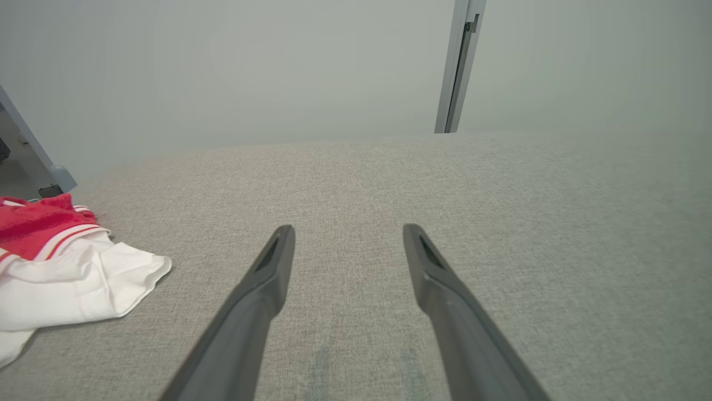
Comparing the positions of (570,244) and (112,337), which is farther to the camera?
(570,244)

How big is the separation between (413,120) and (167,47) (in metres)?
0.551

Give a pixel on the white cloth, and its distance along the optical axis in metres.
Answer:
(111, 278), 0.183 metres

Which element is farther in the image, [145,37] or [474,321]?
[145,37]

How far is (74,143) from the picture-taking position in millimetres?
608

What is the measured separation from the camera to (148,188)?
0.300 meters

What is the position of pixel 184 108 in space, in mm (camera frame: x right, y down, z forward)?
(-382, -235, 592)

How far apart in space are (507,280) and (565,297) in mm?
36

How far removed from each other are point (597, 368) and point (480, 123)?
680 mm

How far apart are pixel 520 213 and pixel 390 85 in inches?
19.14

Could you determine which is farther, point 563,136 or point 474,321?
point 563,136

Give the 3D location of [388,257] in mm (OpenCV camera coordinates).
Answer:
(24, 32, 201)

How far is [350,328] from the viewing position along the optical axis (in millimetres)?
161

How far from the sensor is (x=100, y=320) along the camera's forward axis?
0.169m

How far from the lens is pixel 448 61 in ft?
1.983

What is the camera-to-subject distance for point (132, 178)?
0.329m

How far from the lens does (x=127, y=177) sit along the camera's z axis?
0.333m

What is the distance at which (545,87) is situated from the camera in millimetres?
653
